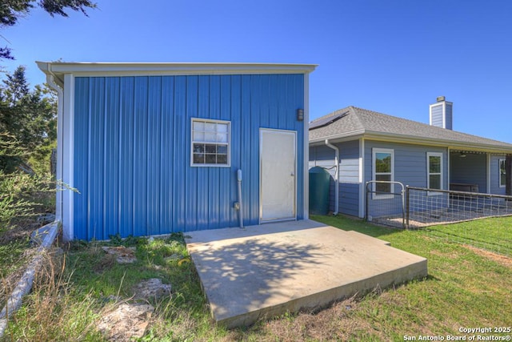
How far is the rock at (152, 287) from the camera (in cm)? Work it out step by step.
Opposite edges: (134, 291), (171, 287)
True size ~ 38.4 cm
Size in pixels = sqrt((171 - 134)**2 + (291 - 287)**2) = 37 px
Focal length ~ 230 px
Distance from the camera = focal length * true size / size in pixels = 230 * 38.4 / 37 = 238.7 cm
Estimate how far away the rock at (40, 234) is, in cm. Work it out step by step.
Opposite edges: (48, 224), (35, 245)
True size ~ 34.5 cm
Size in pixels = sqrt((48 - 35)**2 + (245 - 224)**2) = 25 px
Distance from the camera = focal length * true size / size in pixels = 230 * 34.5 / 25 = 317.4 cm
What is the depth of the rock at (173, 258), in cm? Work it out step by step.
Opposite edges: (166, 262), (181, 254)
True size ~ 24.9 cm
Size in pixels = sqrt((181 - 166)**2 + (262 - 254)**2) = 17 px
Distance from the camera = focal length * true size / size in pixels = 230 * 24.9 / 17 = 336.9 cm
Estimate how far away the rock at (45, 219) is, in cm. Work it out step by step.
Opposite edges: (37, 220), (55, 216)
True size ~ 35.9 cm
Size in pixels = sqrt((55 - 37)**2 + (220 - 216)**2) = 18 px
Distance from the camera = focal length * true size / size in pixels = 230 * 35.9 / 18 = 458.7 cm
